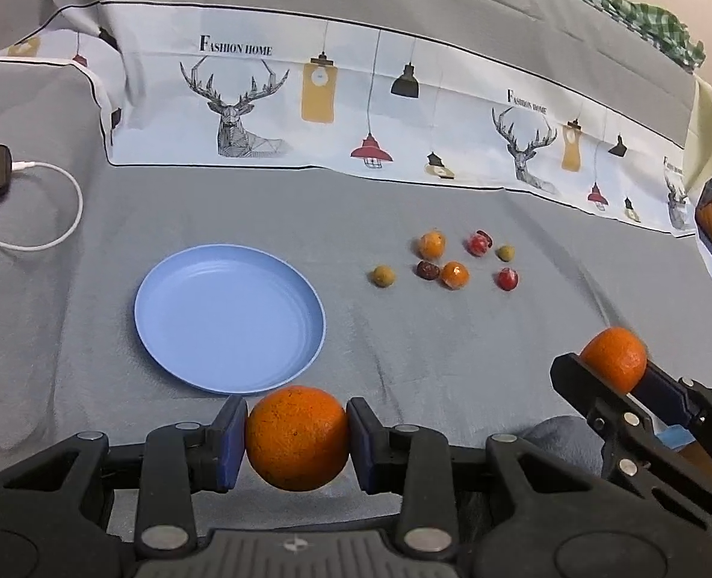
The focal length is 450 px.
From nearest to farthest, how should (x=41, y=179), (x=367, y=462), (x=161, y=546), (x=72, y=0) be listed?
(x=161, y=546) → (x=367, y=462) → (x=41, y=179) → (x=72, y=0)

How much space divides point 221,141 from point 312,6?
297 mm

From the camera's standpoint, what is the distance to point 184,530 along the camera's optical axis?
0.06 m

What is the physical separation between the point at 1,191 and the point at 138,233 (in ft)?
0.76

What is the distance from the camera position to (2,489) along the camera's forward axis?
56 mm

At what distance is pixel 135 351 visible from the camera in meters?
0.40

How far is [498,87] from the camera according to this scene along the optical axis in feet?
2.75

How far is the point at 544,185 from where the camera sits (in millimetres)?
933

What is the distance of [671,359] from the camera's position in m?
0.66

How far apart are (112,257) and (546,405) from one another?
562 millimetres

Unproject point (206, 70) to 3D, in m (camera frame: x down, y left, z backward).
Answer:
(-0.378, 0.246, -0.672)

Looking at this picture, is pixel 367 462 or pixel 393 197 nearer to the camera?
pixel 367 462

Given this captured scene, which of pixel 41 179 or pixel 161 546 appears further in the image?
pixel 41 179

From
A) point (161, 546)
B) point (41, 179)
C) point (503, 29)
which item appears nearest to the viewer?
point (161, 546)

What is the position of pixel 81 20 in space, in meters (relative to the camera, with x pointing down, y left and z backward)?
(-0.455, 0.437, -0.539)

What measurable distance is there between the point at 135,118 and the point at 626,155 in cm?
113.5

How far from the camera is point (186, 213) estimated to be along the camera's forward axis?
0.57m

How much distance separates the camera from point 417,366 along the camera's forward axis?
19.64 inches

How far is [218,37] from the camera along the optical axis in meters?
0.65

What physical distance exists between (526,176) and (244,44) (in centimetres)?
64.0

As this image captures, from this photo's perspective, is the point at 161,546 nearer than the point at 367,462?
Yes

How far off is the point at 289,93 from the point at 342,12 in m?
0.18

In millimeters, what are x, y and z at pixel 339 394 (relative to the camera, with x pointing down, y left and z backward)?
(106, 16, -443)
